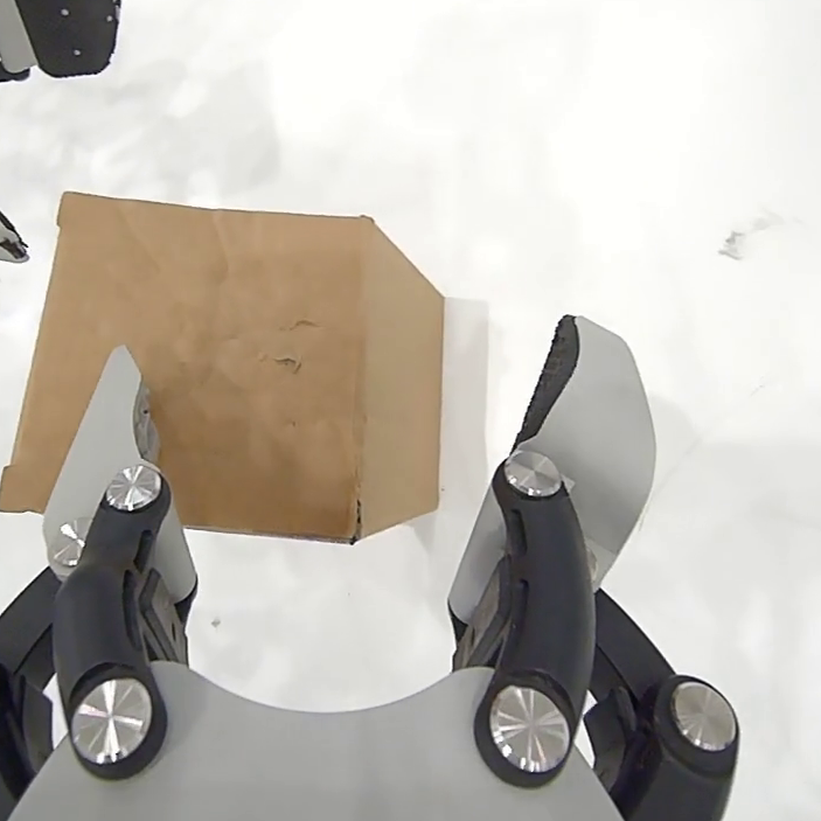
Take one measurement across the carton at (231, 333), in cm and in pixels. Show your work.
True size: about 7.6 cm
Edges: (214, 530), (243, 210)
Size in the image = sqrt((243 - 214)^2 + (530 - 210)^2) = 321 px
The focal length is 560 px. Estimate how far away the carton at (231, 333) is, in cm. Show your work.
Distance from the camera = focal length * true size / size in the image = 560 * 7.6 / 321 = 13.3 cm
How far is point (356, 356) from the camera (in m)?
0.136
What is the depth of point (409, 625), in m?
0.201
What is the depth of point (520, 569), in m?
0.071
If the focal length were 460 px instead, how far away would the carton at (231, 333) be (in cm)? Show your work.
Distance from the camera = focal length * true size / size in the image = 460 * 7.6 / 321 = 10.9 cm
